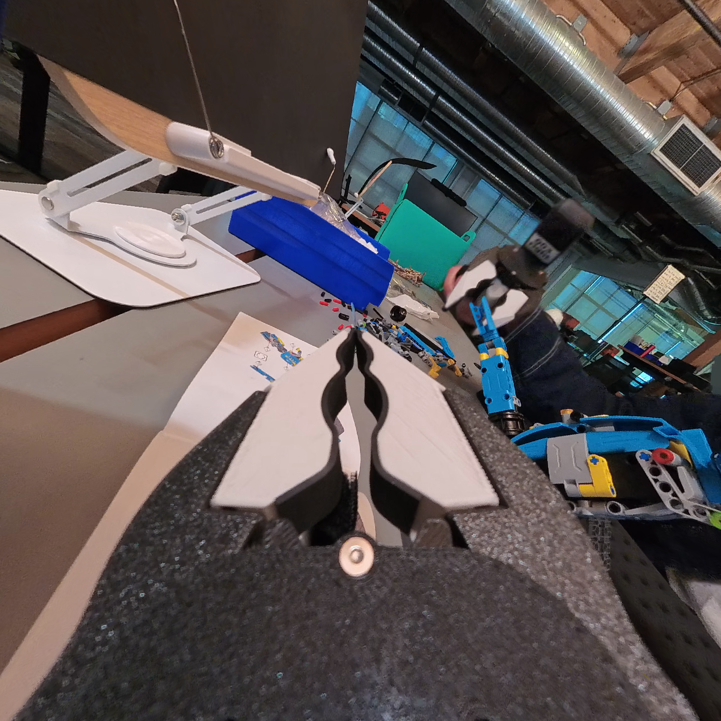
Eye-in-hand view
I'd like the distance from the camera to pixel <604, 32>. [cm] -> 298.3 cm from the camera.
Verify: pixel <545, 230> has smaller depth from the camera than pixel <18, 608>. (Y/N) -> N
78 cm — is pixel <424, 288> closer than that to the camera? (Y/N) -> N
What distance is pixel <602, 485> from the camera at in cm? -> 18.2 cm.
